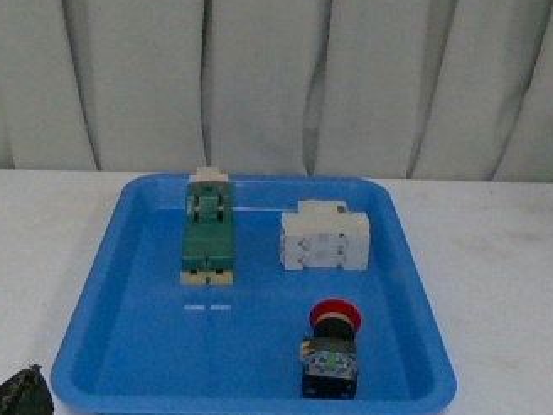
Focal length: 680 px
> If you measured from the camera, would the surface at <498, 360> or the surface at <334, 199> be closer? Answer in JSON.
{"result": "surface at <498, 360>"}
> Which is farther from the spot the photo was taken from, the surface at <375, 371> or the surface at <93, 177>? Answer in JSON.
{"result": "surface at <93, 177>"}
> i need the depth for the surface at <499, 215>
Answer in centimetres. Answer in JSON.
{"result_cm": 70.2}
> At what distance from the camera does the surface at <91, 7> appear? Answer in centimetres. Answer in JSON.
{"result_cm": 64.4}
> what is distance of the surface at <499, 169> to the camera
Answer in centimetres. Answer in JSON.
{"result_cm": 75.9}
